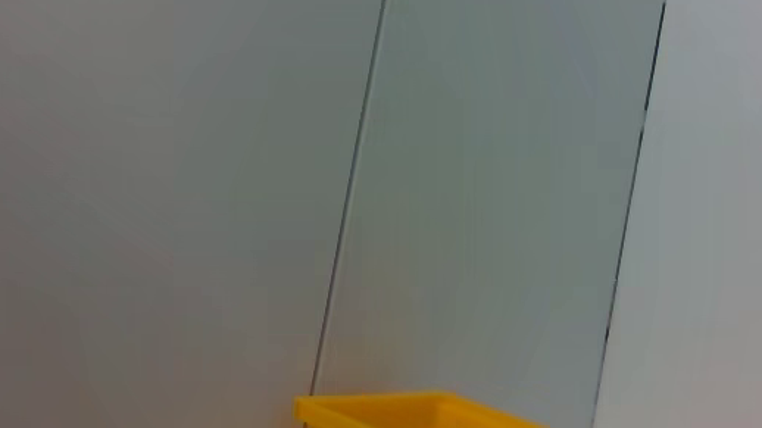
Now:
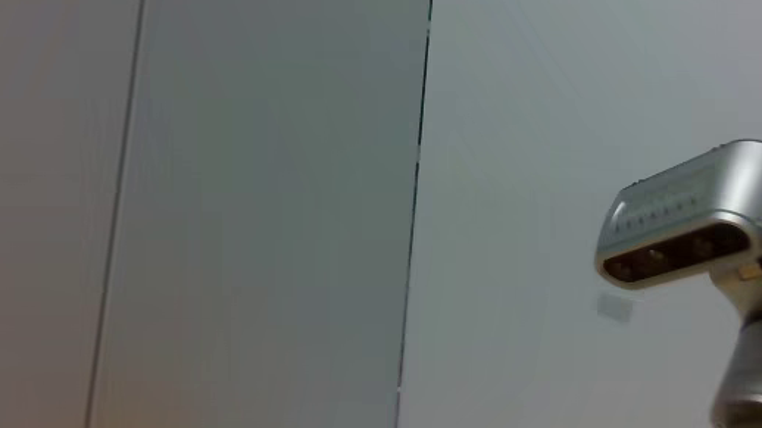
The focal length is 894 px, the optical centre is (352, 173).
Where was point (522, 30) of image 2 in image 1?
out of view
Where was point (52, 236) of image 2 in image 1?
[306, 139]
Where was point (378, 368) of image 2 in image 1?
[591, 304]
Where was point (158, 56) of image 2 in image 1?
out of view
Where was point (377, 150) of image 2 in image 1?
[609, 79]
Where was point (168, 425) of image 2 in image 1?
[395, 334]
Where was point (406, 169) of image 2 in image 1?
[636, 102]
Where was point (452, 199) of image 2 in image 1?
[684, 136]
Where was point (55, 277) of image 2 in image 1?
[306, 179]
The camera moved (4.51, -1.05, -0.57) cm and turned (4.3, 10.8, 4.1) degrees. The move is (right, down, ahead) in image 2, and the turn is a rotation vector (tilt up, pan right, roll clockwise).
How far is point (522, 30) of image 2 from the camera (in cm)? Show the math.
Same point in image 1: out of view, so can't triangulate
Estimated depth ≈ 87.3 cm
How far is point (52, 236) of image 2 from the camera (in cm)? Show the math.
Same point in image 1: (306, 139)
Lens distortion: small
With the camera's turn undone = (306, 139) rotated by (-4.3, -10.8, -4.1) degrees = (133, 216)
Shift in x = 133 − 52 = 81 px
Pixels from centre = 133 − 352 = -219 px
Depth = (focal length × move right − pixels from centre × move ahead) ÷ shift = (894 × 4.51 − (-219) × (-0.57)) ÷ 81 = (4031.94 − 124.83) ÷ 81 = 3907.11 ÷ 81 = 48.2 cm
